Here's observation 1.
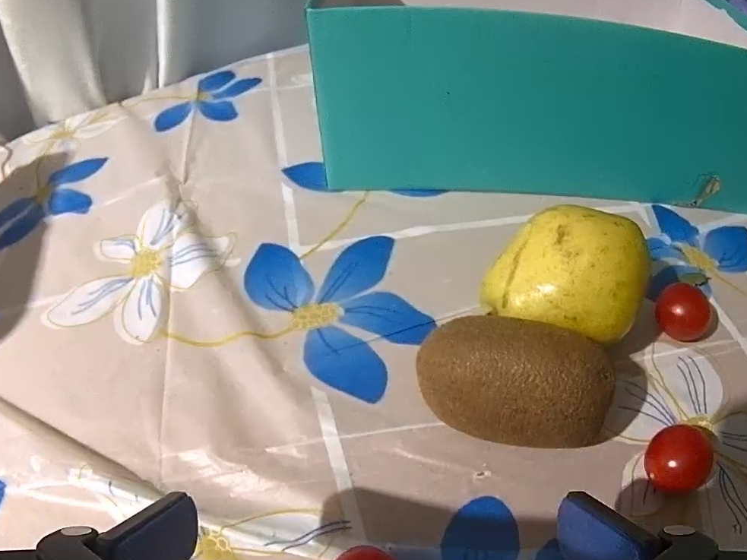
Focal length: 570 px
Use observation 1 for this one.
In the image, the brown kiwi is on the right.
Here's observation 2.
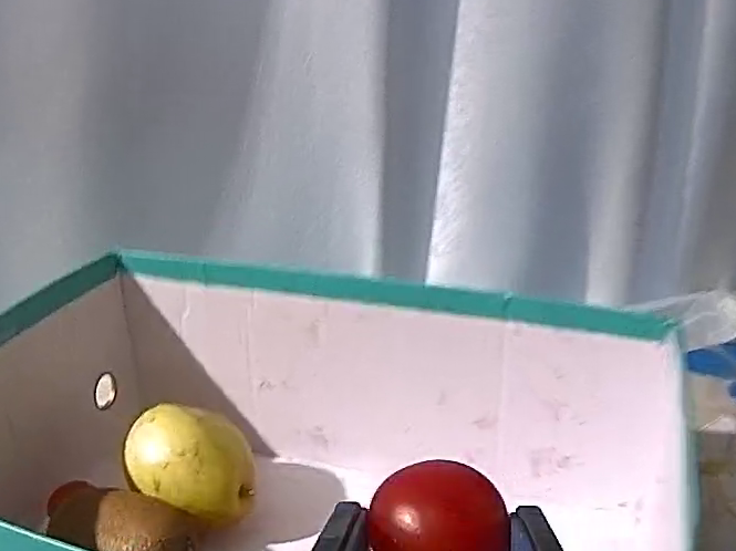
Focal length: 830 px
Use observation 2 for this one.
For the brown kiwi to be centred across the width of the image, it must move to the right.
